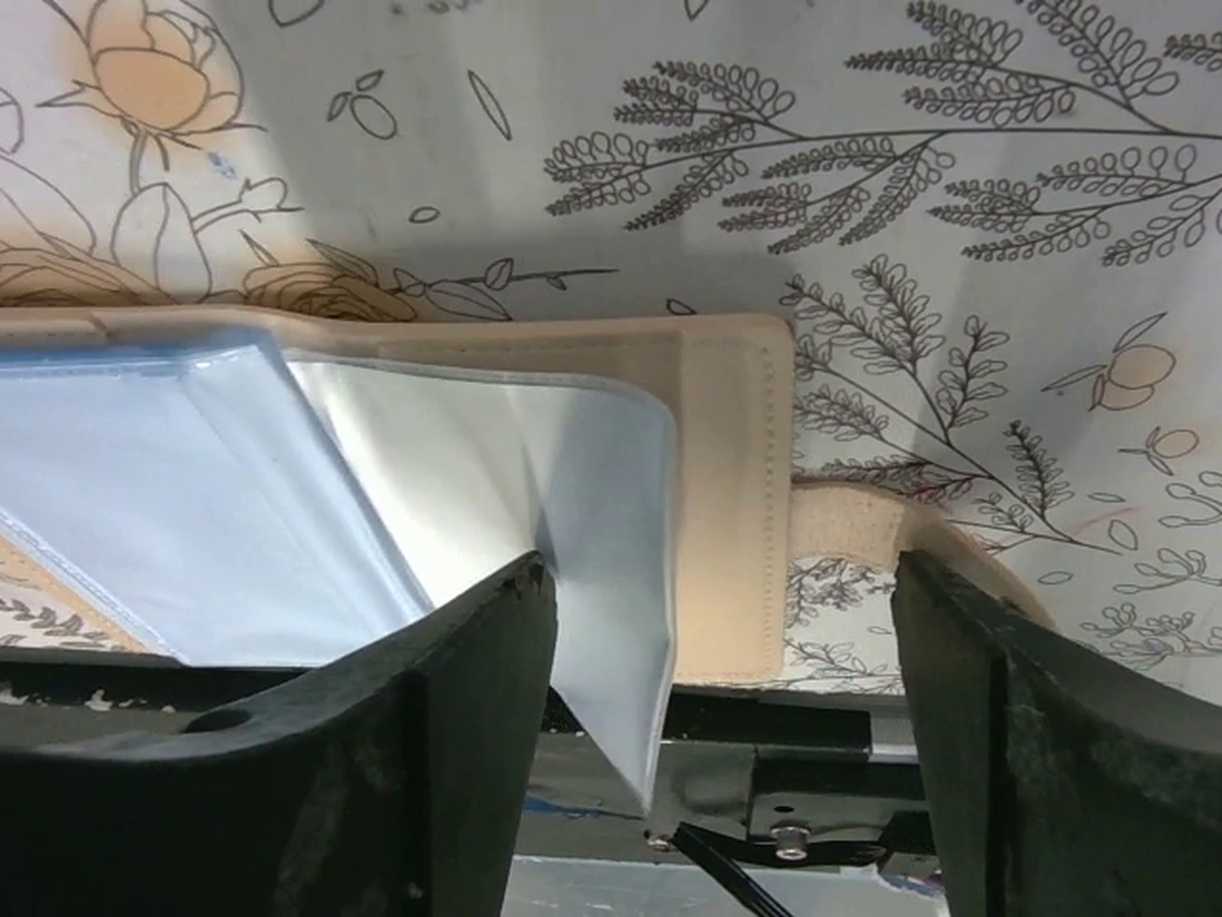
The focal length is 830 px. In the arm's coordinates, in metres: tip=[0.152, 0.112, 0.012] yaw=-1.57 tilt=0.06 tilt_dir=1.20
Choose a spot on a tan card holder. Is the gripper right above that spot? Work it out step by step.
Tan card holder: at (711, 362)
Spot straight below the gripper: (725, 541)
Offset right in the picture ≈ -0.001 m
Offset up in the picture ≈ 0.043 m
Picture right, in the arm's axes = (cos(yaw), sin(yaw)) = (cos(-1.57), sin(-1.57)) = (0.001, -1.000)
Picture up, in the arm's axes = (-sin(yaw), cos(yaw)) = (1.000, 0.001)
Move = offset right × picture right + offset up × picture up = -0.001 × (0.001, -1.000) + 0.043 × (1.000, 0.001) = (0.043, 0.001) m
Target = tip + move = (0.152, 0.112) + (0.043, 0.001) = (0.195, 0.113) m
Length of the move = √(0.043² + 0.001²) = 0.043 m
Lined up (within 0.02 m)? 0.043 ≥ 0.02, so no
